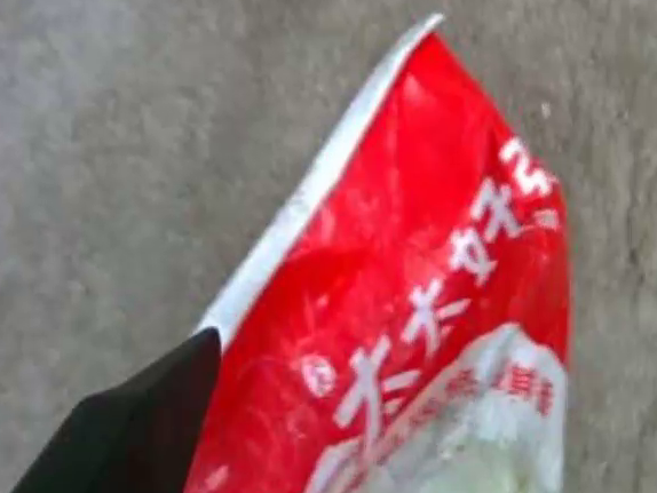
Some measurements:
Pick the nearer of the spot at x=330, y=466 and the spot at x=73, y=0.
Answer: spot at x=330, y=466
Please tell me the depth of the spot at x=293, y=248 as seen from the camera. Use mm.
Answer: 153
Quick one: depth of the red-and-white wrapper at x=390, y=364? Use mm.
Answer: 150
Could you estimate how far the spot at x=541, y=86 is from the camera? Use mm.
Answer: 171
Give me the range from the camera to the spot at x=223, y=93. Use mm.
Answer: 176
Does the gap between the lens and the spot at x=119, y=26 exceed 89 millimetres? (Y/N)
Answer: Y
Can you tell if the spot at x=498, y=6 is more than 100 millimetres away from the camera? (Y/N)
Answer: Y
